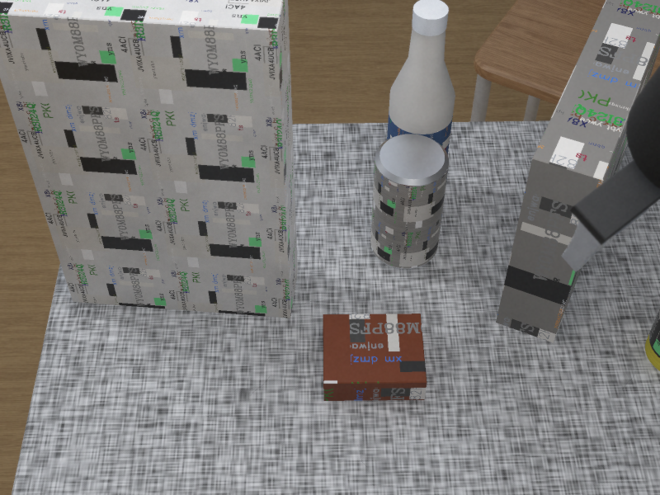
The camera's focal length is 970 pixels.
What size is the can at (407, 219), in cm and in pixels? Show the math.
Real size ≈ 13.1 cm
Opposite edges: (405, 268), (413, 134)
Size in the image = sqrt((413 - 405)^2 + (268 - 134)^2) = 134 px
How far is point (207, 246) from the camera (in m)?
0.826
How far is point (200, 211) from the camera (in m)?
0.793
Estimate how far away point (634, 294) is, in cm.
91.3
